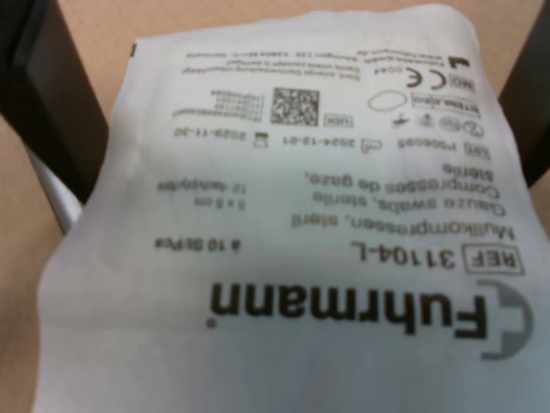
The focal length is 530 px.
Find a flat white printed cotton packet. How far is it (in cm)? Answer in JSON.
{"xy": [291, 240], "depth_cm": 7.4}
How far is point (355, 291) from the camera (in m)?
0.070
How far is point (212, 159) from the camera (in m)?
0.083
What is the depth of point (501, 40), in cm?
15.7
